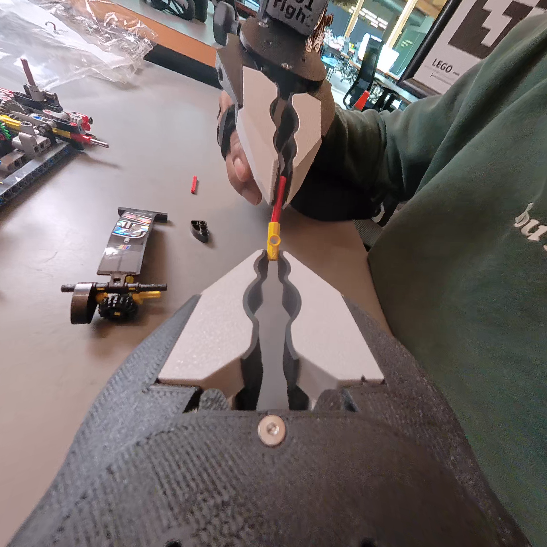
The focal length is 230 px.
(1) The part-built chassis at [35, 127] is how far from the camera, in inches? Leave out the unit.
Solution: 8.3
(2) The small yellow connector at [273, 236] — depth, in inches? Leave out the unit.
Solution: 5.7
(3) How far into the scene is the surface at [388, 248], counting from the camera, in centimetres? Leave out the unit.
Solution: 27.0
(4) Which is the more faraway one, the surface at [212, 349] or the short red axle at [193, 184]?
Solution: short red axle at [193, 184]
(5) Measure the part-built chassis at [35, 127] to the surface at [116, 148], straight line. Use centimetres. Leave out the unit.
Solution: 6.7
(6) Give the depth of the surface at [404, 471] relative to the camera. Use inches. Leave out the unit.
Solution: 1.7
